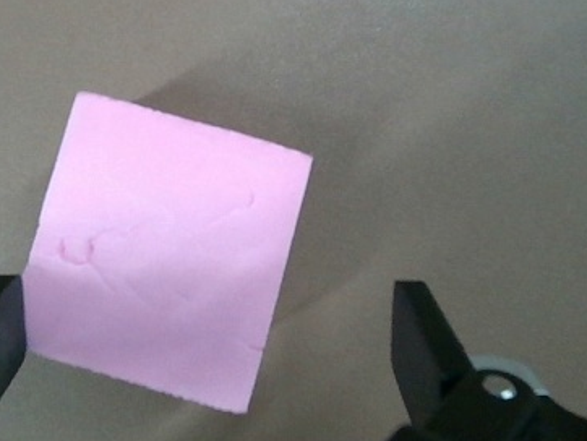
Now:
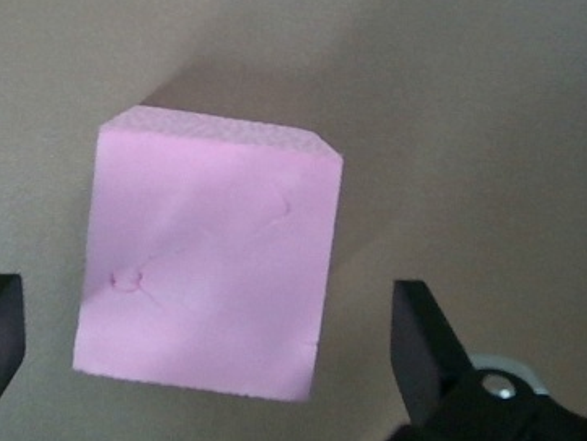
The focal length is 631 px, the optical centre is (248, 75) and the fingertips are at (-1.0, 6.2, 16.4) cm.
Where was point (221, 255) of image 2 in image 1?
[177, 238]
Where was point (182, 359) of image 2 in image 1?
[119, 346]
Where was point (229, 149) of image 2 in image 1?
[202, 130]
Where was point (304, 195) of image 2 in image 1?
[269, 187]
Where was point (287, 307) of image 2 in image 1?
[237, 304]
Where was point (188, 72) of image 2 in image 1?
[179, 85]
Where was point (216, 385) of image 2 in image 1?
[150, 380]
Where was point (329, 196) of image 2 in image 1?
[295, 192]
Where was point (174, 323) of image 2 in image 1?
[117, 304]
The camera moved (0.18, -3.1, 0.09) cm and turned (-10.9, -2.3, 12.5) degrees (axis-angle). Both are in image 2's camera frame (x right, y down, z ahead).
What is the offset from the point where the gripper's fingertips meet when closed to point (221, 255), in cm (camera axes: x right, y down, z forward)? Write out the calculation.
Match in image 1: (177, 238)
Lens distortion: small
Corrected for the turn = (177, 238) rotated by (10.9, 2.3, -12.5) degrees = (227, 123)
Disparity in y = 123 - 255 = -132 px
Pixels from centre = 123 - 75 = 48 px
Depth = (focal length × move down - pixels from centre × move ahead) / disparity = (631 × (-3.1) - 48 × 0.09) / (-132) = (-1956.1 - 4.32) / (-132) = -1960.42 / (-132) = 14.9 cm
Right of the camera = (x - centre x) × depth / focal length = (221 - 248) × 14.9 / 631 = -0.6 cm
Down from the camera = (y - centre y) × depth / focal length = (255 - 75) × 14.9 / 631 = 4.3 cm
From the fingertips = (right, down, depth) - fingertips = (-0.6, 4.3, 14.9) - (-1.0, 6.2, 16.4) = (0.4, -1.9, -1.5) cm
Between the fingers? no
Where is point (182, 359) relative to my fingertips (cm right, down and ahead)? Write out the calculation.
Match in image 1: (119, 346)
Lens distortion: small
Corrected for the turn = (119, 346) rotated by (10.9, 2.3, -12.5) degrees = (197, 230)
Disparity in y = 230 - 359 = -129 px
Pixels from centre = 230 - 75 = 155 px
Depth = (focal length × move down - pixels from centre × move ahead) / disparity = (631 × (-3.1) - 155 × 0.09) / (-129) = (-1956.1 - 13.95) / (-129) = -1970.05 / (-129) = 15.3 cm
Right of the camera = (x - centre x) × depth / focal length = (182 - 248) × 15.3 / 631 = -1.6 cm
Down from the camera = (y - centre y) × depth / focal length = (359 - 75) × 15.3 / 631 = 6.9 cm
From the fingertips = (right, down, depth) - fingertips = (-1.6, 6.9, 15.3) - (-1.0, 6.2, 16.4) = (-0.6, 0.7, -1.1) cm
Between the fingers? yes
